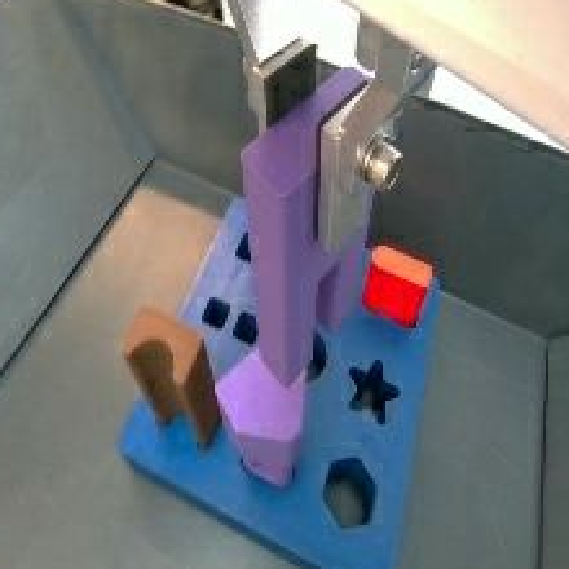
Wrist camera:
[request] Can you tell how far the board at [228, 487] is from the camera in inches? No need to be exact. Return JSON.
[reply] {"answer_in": 13}
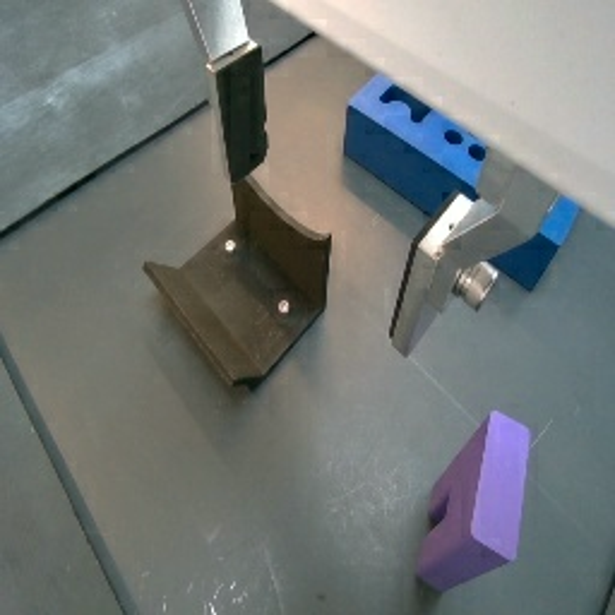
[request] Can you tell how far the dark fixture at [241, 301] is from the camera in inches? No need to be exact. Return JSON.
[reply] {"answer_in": 13}
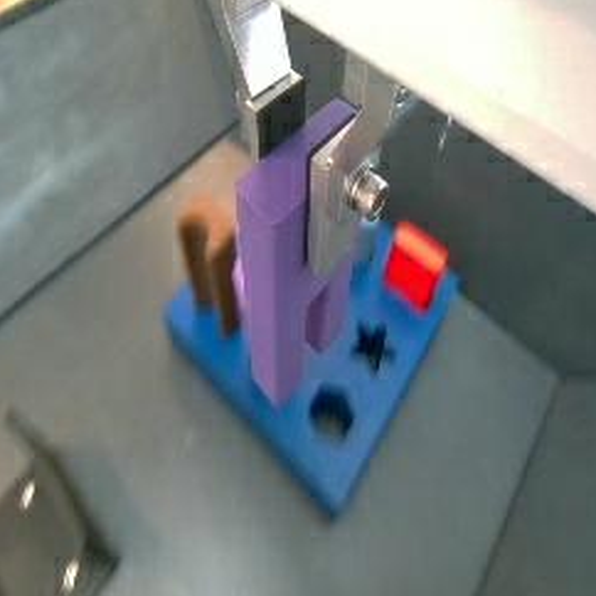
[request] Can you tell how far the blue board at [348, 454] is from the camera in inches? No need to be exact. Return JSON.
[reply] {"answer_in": 13}
